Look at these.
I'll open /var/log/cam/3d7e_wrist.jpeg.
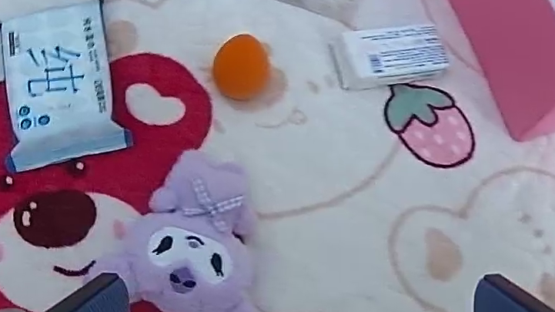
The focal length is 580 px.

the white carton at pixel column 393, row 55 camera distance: 16.6 inches
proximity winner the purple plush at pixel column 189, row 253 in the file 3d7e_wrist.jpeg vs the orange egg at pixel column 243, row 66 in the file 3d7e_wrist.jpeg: the purple plush
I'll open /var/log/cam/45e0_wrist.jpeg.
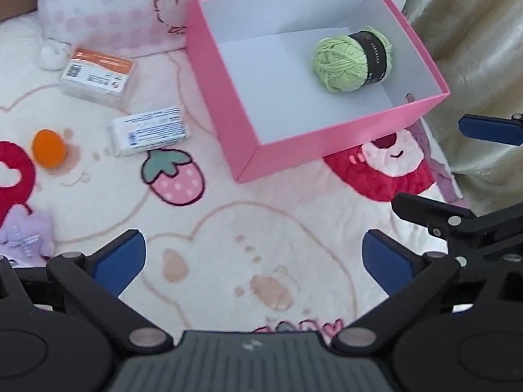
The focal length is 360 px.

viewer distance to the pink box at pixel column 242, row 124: 13.1 inches
